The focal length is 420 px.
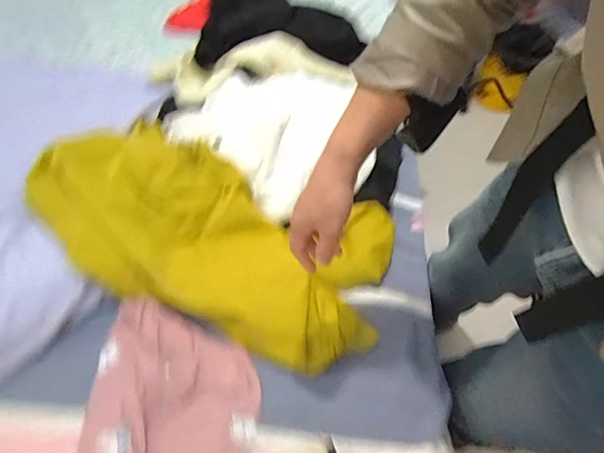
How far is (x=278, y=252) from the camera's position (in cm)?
70.0

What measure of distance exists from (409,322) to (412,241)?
16.9cm

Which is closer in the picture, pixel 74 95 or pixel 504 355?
pixel 504 355

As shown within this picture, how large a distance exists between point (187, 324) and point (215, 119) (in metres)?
0.418

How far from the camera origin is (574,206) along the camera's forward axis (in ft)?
1.105

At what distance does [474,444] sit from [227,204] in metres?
0.621

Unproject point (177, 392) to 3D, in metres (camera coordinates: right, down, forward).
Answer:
(-0.186, 0.248, 0.623)

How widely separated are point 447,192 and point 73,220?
1063 millimetres

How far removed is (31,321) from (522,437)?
76.3 cm

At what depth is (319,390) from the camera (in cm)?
63.6

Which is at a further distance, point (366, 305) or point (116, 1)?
point (116, 1)

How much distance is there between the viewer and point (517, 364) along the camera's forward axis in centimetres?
52.7

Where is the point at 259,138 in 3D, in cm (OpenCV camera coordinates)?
(-8.7, -18.2, 85.3)

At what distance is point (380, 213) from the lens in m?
0.757

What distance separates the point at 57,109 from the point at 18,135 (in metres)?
0.111

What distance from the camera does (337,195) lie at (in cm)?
40.1

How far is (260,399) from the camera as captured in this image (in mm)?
629

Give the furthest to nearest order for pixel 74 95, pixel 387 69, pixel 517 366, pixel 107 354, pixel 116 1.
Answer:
pixel 116 1 → pixel 74 95 → pixel 107 354 → pixel 517 366 → pixel 387 69

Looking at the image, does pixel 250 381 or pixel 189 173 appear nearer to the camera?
pixel 250 381

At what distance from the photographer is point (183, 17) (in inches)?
44.71

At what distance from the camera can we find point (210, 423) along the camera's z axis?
607mm

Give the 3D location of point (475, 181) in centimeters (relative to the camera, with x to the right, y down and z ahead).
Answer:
(54.6, -14.1, 130.8)

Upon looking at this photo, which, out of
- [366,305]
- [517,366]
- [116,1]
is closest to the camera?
[517,366]
